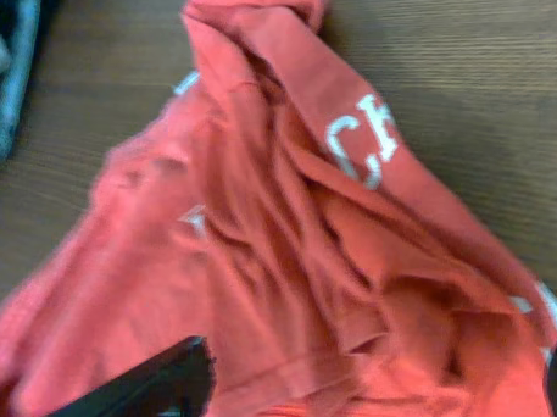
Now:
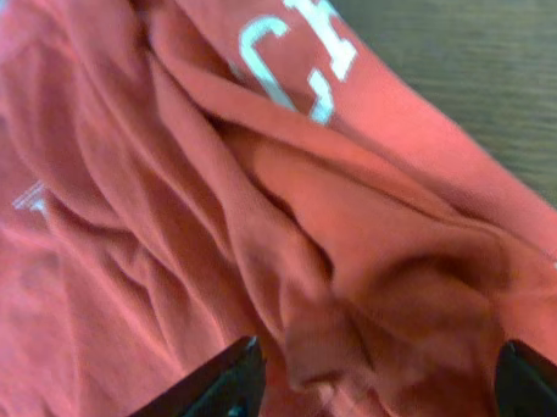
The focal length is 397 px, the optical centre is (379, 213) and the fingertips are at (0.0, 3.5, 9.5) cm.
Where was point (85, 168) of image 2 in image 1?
[229, 202]
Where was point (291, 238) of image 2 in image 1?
[345, 260]
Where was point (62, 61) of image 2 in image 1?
[223, 134]
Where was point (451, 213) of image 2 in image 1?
[443, 254]
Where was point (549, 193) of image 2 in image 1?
[525, 246]
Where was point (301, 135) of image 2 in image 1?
[358, 195]
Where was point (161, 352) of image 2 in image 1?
[260, 325]
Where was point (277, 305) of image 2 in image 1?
[333, 302]
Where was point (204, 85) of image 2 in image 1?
[303, 158]
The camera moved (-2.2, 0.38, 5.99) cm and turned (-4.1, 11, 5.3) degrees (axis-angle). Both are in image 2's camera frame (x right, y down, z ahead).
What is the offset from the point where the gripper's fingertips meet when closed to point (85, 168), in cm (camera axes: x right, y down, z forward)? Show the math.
Same point in image 1: (229, 202)
Lens distortion: too large to triangulate
Depth by eye ≈ 13.1 cm
Right of the camera = (x − centre x) × depth / focal length = (85 − 379) × 13.1 / 397 = -9.7 cm
Down from the camera = (y − centre y) × depth / focal length = (168 − 213) × 13.1 / 397 = -1.5 cm
From the fingertips = (right, down, depth) − fingertips = (-9.7, -1.5, 13.1) − (0.0, 3.5, 9.5) = (-9.7, -5.0, 3.6) cm
Would the fingertips close on that exact spot? no
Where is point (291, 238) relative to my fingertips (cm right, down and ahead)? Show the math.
Same point in image 1: (345, 260)
Lens distortion: small
Without the rotation = (345, 260) rotated by (4.1, -11, -5.3) degrees = (270, 239)
Shift in x = 270 − 291 = -21 px
Pixels from centre = 270 − 379 = -109 px
Depth = (focal length × move right − pixels from centre × move ahead) / shift = (397 × (-2.2) − (-109) × 5.99) / (-21) = (-873.4 − (-652.91)) / (-21) = -220.49 / (-21) = 10.5 cm
Right of the camera = (x − centre x) × depth / focal length = (291 − 379) × 10.5 / 397 = -2.3 cm
Down from the camera = (y − centre y) × depth / focal length = (238 − 213) × 10.5 / 397 = 0.7 cm
From the fingertips = (right, down, depth) − fingertips = (-2.3, 0.7, 10.5) − (0.0, 3.5, 9.5) = (-2.3, -2.8, 1.0) cm
Would the fingertips close on that exact spot? no
